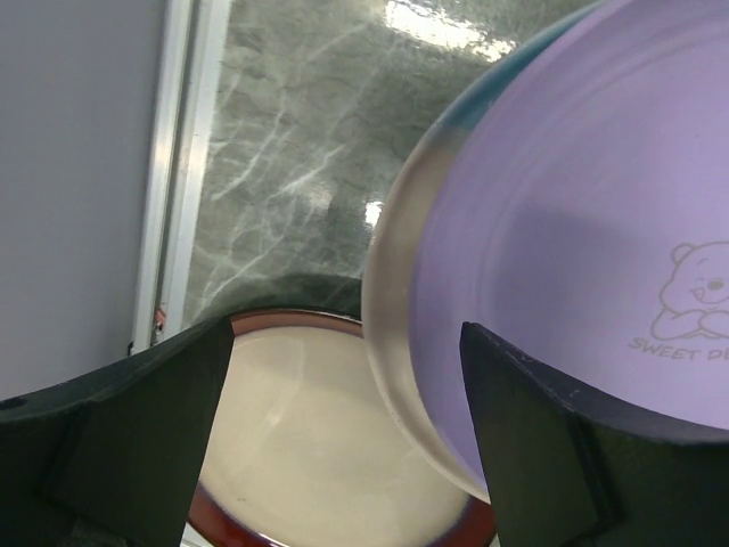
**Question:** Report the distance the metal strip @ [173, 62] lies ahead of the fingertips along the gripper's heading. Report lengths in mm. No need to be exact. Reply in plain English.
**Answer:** Around 125 mm forward.

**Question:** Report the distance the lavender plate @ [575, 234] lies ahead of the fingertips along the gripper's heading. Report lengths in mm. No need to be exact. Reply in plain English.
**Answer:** Around 24 mm forward.

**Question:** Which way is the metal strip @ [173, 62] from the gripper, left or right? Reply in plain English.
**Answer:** Left, no doubt.

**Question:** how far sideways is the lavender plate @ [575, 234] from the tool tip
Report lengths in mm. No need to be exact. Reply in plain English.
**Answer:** 76 mm right, more or less.

